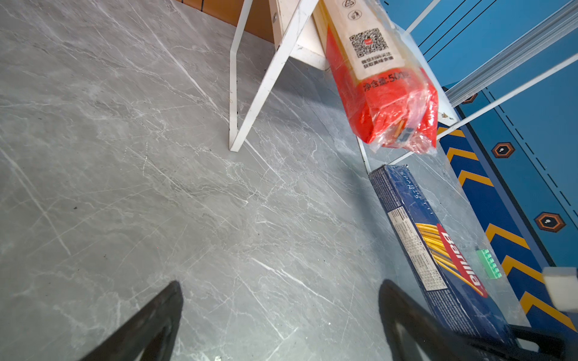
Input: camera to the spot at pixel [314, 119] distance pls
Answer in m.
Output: 0.407m
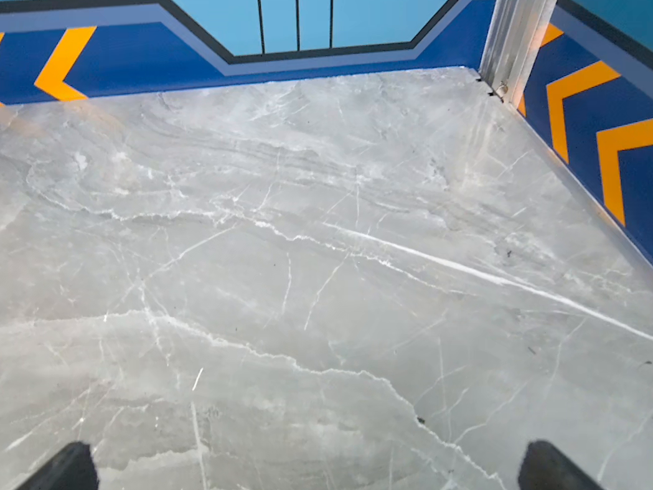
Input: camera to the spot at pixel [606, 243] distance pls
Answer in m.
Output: 0.293m
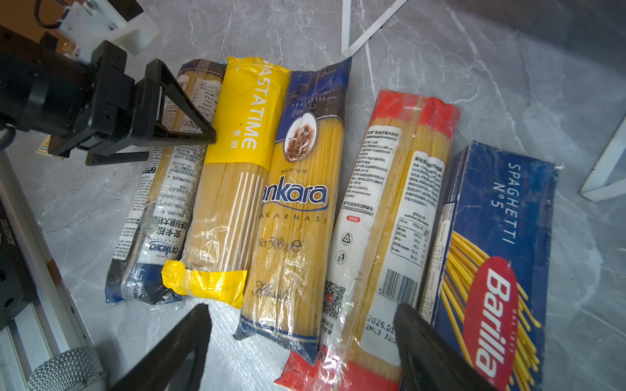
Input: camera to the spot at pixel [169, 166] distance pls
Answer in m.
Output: 0.233m
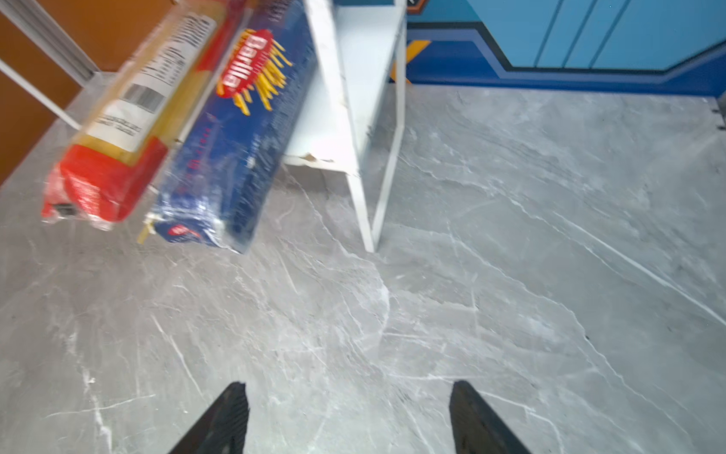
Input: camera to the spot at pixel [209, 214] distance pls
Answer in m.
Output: 0.172m
